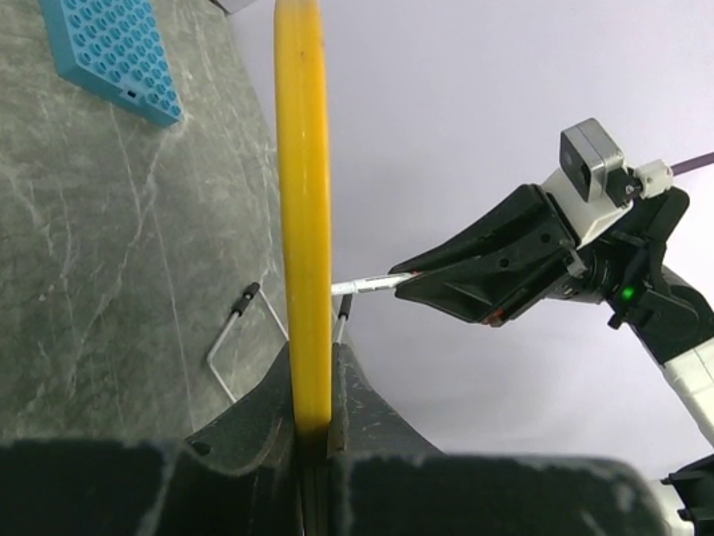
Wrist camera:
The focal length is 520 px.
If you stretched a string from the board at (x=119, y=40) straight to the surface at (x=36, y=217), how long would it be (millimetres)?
204 millimetres
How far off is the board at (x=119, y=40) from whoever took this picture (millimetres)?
445 millimetres
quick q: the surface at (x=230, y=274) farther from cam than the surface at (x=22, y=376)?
yes
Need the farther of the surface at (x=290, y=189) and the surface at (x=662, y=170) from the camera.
the surface at (x=662, y=170)
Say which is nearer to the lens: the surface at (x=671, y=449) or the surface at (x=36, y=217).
the surface at (x=36, y=217)
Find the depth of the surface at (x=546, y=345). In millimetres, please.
815 millimetres
